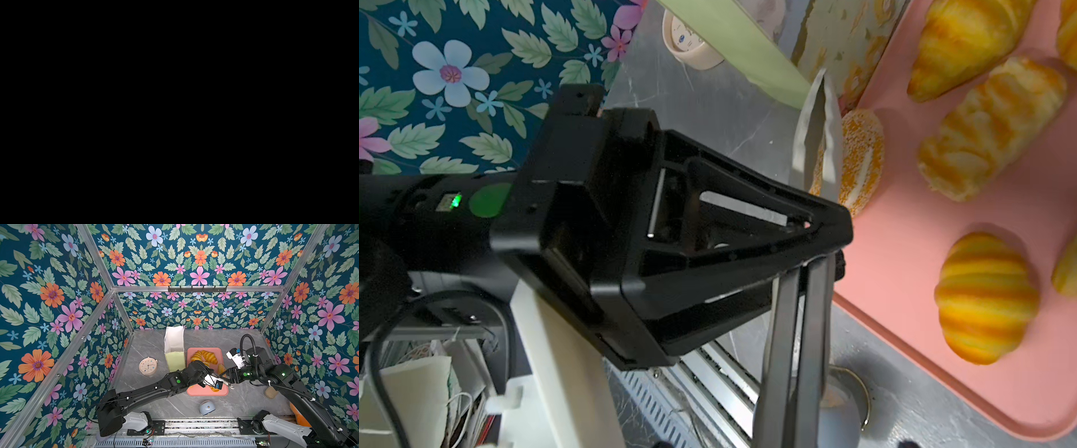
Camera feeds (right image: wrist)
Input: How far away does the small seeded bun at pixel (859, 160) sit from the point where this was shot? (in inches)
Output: It's about 13 in away.
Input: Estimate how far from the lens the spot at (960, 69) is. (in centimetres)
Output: That's 30 cm.
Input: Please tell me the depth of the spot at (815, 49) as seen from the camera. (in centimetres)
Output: Somewhere near 31 cm.
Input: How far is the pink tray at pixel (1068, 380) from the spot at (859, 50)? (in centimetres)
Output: Around 30 cm, point to point.
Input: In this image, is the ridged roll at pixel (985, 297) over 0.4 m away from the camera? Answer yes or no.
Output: no
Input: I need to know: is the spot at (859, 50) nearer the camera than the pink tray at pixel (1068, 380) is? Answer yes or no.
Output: no
